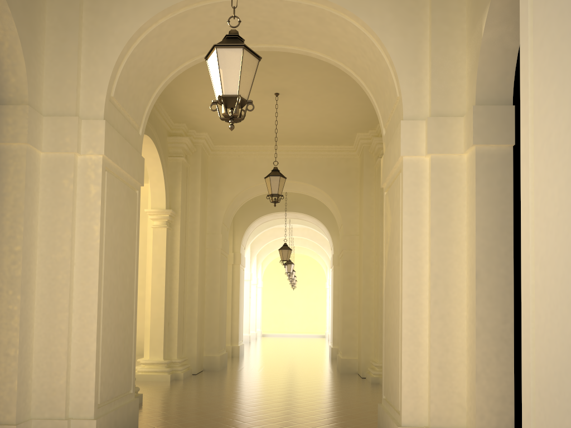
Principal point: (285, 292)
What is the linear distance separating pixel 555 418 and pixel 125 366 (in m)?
5.73

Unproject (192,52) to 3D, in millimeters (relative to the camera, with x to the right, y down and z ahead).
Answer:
(-1344, -3443, 7025)

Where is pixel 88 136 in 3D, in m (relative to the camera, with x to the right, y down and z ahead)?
(-2.37, -1.87, 5.87)

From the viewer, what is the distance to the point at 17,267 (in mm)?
5457

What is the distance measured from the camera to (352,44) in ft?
21.2

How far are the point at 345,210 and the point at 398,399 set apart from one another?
926 centimetres

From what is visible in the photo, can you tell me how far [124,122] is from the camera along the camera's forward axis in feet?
21.6

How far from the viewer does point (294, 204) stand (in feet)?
62.0

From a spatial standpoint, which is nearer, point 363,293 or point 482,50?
point 482,50

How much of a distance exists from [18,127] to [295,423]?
5.41 m

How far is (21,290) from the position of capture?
5456 mm

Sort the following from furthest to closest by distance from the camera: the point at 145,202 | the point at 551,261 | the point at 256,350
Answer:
1. the point at 256,350
2. the point at 145,202
3. the point at 551,261

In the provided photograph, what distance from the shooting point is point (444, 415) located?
5517mm

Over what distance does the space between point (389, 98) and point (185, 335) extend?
8846 millimetres

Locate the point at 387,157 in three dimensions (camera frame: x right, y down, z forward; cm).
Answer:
(139, -183, 666)

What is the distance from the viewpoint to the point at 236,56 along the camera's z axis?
162 inches

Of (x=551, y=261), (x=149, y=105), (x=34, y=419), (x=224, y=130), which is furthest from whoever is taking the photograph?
(x=224, y=130)

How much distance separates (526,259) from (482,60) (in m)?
3.70

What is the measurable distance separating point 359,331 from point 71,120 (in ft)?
31.7

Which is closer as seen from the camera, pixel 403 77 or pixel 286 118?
pixel 403 77

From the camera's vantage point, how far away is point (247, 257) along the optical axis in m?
27.8

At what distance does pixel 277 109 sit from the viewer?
11.7m

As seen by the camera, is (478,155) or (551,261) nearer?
(551,261)
